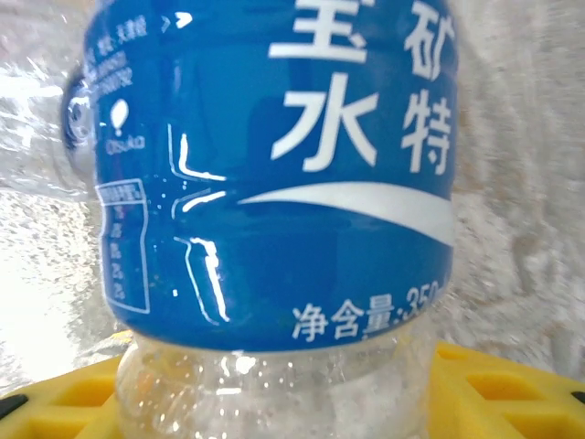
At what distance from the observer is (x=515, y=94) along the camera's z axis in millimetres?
148

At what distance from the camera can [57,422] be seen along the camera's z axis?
55mm

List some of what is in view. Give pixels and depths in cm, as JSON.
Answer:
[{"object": "blue-label bottle", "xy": [274, 183], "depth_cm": 5.0}]

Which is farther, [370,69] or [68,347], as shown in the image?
[68,347]

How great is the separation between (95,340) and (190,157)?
114 mm

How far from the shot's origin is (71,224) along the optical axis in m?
0.132

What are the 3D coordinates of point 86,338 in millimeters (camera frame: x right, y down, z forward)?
(-77, 44, 132)

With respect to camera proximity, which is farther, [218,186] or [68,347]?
[68,347]

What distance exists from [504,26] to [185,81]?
0.509 ft

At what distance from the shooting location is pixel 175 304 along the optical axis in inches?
2.11

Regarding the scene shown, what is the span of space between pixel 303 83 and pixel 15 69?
78mm

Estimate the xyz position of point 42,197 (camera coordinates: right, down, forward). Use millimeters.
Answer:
(-93, -8, 131)

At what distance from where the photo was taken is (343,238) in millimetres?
52

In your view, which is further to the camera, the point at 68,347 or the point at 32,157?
the point at 68,347

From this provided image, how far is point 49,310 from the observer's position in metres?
0.131

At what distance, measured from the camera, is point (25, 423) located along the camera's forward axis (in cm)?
5.5

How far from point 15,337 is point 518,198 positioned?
0.666 feet

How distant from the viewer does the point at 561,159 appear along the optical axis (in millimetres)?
149
